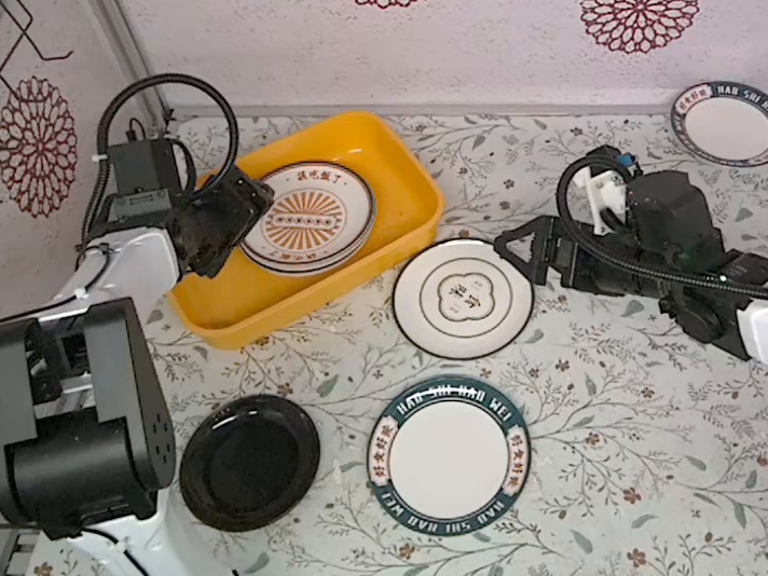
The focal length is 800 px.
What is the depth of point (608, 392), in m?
0.951
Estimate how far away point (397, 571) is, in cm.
82.4
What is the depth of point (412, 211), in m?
1.103
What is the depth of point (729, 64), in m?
1.243
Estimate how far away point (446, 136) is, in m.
1.219
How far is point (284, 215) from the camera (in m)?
1.075
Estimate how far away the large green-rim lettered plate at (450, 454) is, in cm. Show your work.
Real size ≈ 17.5 cm
Endpoints: (392, 512), (507, 397)
Size in pixels = √((507 - 392)² + (512 - 397)²) = 163 px
Depth = focal length · real size / size in pixels = 800 · 17.5 / 163 = 85.9 cm
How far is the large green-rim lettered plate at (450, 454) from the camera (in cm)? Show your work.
Real size ≈ 18.1 cm
Endpoints: (392, 396), (507, 512)
Size in pixels = √((507 - 392)² + (512 - 396)²) = 163 px
Depth = focal length · real size / size in pixels = 800 · 18.1 / 163 = 88.8 cm
